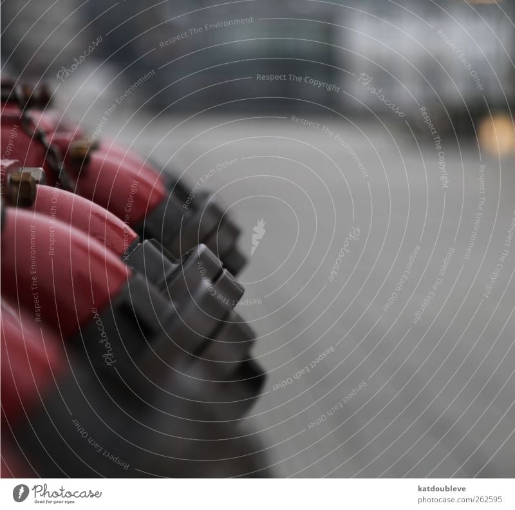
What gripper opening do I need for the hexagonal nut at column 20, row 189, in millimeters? Looks like 27 millimeters.
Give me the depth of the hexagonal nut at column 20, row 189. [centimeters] About 75.4 centimeters.
